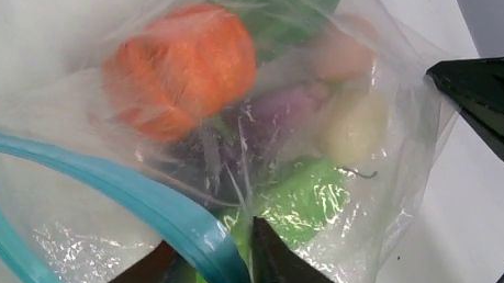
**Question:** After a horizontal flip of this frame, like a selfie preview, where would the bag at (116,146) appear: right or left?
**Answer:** right

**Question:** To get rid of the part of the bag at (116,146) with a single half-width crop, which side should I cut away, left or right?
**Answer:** left

